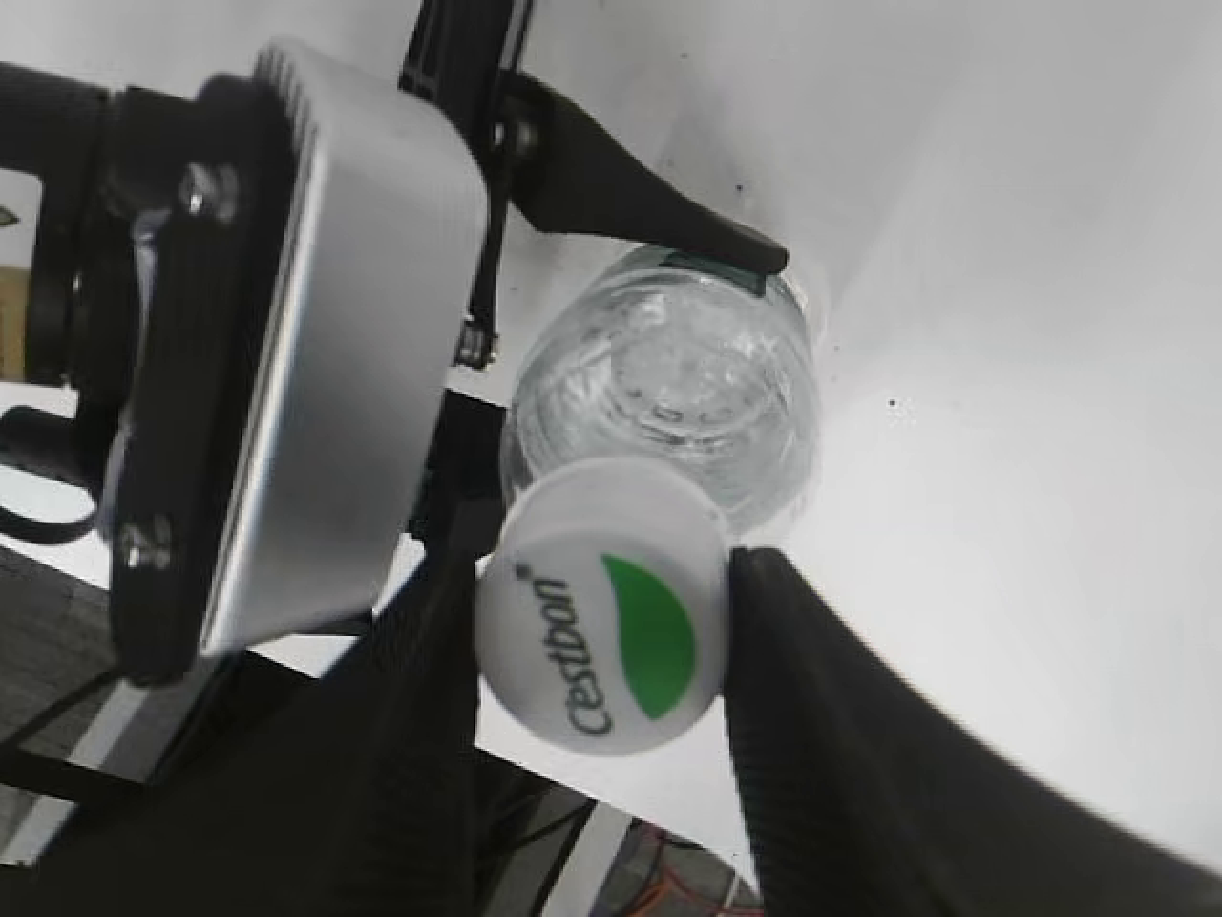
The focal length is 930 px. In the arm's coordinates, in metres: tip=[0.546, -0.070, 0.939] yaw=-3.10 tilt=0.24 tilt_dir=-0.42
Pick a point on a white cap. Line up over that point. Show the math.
White cap: at (602, 637)
Going straight down, the gripper lands at: (606, 620)
Gap right in the image ≈ 0.002 m
Gap up in the image ≈ 0.005 m
Image right, in the arm's axes = (cos(yaw), sin(yaw)) = (cos(-3.10), sin(-3.10)) = (-0.999, -0.042)
Image up, in the arm's axes = (-sin(yaw), cos(yaw)) = (0.042, -0.999)
Move = gap right × image right + gap up × image up = 0.002 × (-0.999, -0.042) + 0.005 × (0.042, -0.999) = (-0.002, -0.005) m
New position = tip + move = (0.546, -0.070) + (-0.002, -0.005) = (0.544, -0.075) m
Distance to move = √((-0.002)² + (-0.005)²) = 0.005 m
Lined up to begin with (within 0.02 m)? 0.005 < 0.02, so yes
